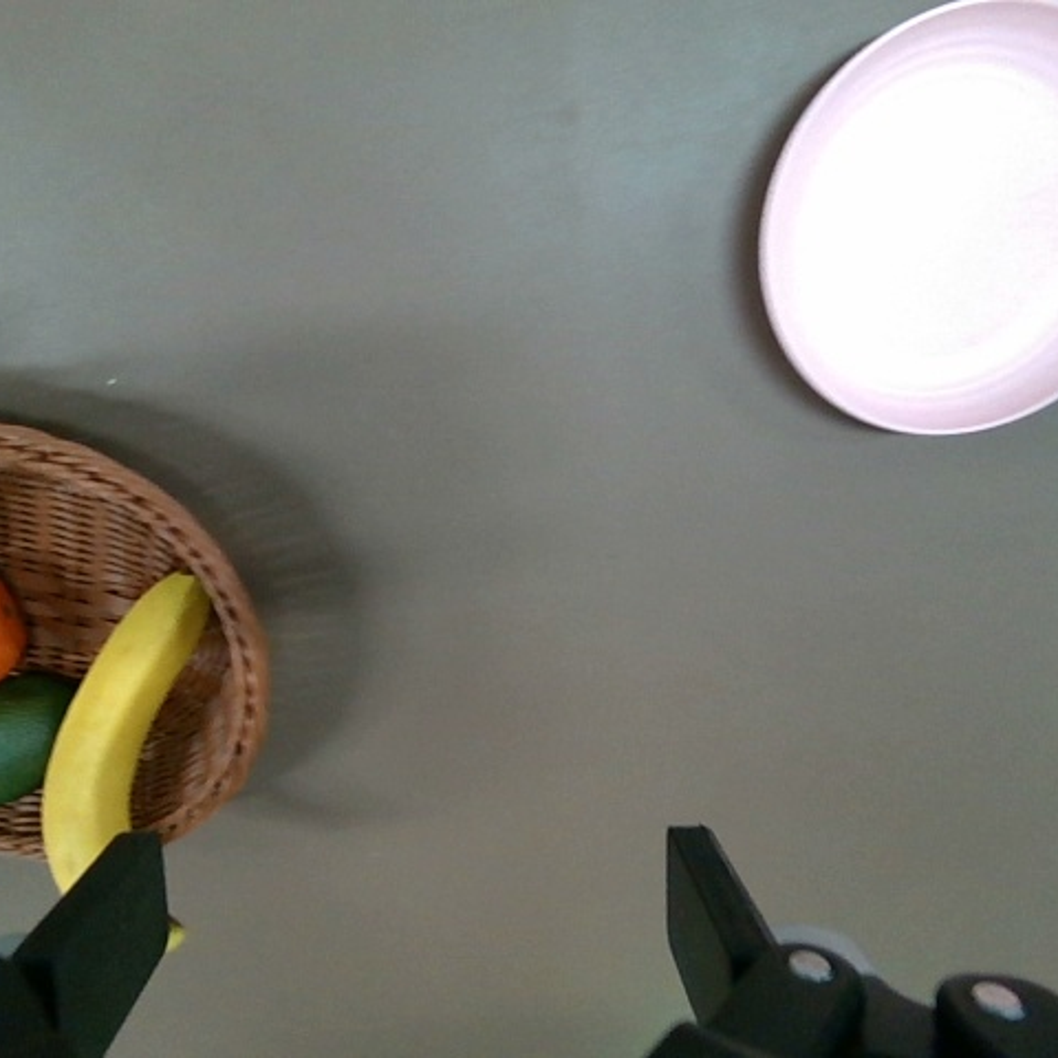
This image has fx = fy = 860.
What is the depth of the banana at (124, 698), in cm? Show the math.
True span ≈ 16.4 cm
Opposite edges: (57, 882), (169, 576)
Span in pixels = √((169 − 57)² + (882 − 576)²) = 326 px
Distance = focal length × true span ÷ span in pixels = 860 × 16.4 ÷ 326 = 43.3 cm
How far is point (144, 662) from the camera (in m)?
0.442
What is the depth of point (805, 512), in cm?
47.1
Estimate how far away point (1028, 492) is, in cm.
46.5
